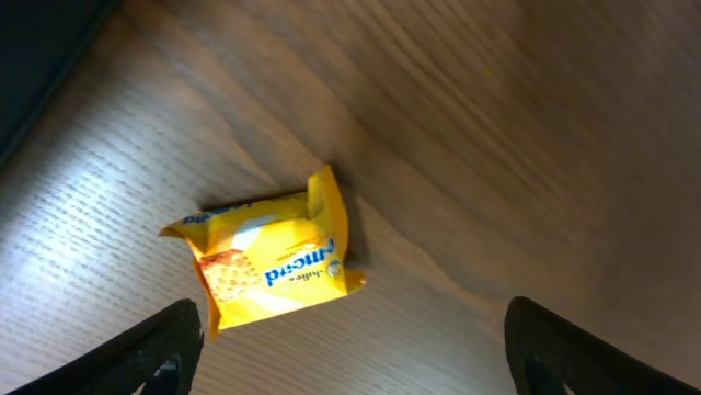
Between point (600, 270) and point (33, 206), the more distant from the lens is point (600, 270).
The camera's distance to point (318, 272) comes out to 15.1 centimeters.
Point (91, 204) appears at a camera distance of 15.0 centimeters.
The estimated depth of point (118, 168) from the camera is 14.8 centimeters.
From the viewpoint of this photo, point (349, 219) is 17.4 centimeters away.
